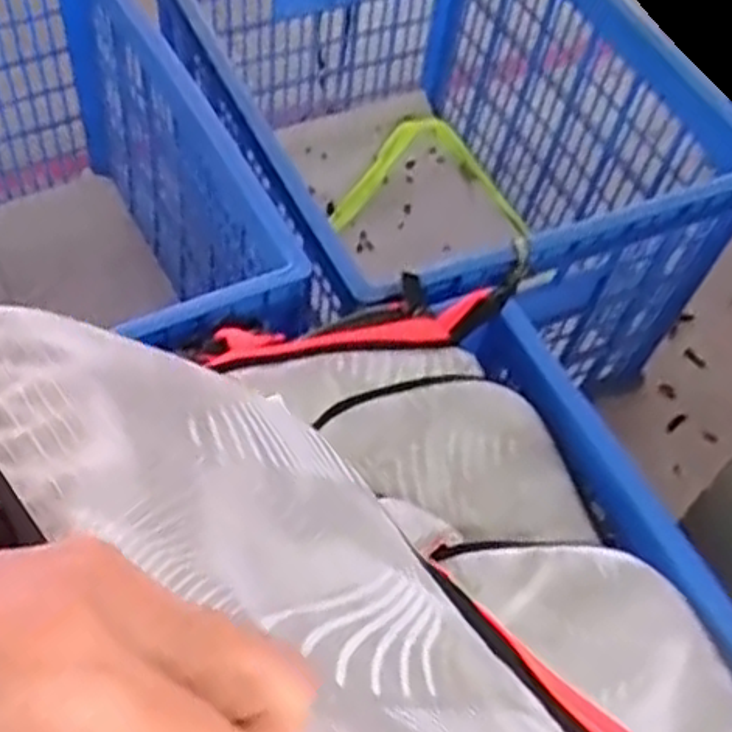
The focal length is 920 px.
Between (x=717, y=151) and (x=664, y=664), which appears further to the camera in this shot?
(x=717, y=151)

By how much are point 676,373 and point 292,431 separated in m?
1.230

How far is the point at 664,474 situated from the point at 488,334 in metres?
0.612

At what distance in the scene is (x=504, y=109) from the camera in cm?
174.4

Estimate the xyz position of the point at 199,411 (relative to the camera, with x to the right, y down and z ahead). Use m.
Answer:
(-0.081, 0.022, 0.439)

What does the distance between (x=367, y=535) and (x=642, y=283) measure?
98.4cm

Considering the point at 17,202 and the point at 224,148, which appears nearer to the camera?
the point at 224,148

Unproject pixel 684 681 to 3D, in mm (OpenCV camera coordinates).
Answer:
(280, 280, 823)

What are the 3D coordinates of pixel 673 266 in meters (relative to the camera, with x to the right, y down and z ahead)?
(0.430, -0.137, 1.361)

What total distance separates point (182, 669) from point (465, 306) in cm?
88.2

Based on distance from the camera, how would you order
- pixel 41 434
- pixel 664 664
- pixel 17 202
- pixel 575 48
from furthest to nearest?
1. pixel 17 202
2. pixel 575 48
3. pixel 664 664
4. pixel 41 434

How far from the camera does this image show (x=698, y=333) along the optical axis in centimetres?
168.0

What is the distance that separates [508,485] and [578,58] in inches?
33.42

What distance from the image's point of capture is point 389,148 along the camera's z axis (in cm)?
181.7

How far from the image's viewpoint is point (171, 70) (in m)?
1.314

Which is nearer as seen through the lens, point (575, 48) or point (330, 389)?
point (330, 389)

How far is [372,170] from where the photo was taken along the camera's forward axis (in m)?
1.809

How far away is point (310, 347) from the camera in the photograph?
0.961 meters

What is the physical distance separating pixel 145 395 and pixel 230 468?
51 millimetres

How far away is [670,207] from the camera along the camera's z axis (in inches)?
47.91

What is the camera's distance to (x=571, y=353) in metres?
1.410

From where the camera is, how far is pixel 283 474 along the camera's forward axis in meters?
0.467

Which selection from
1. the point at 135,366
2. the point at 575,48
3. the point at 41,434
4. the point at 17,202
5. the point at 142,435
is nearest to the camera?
the point at 41,434
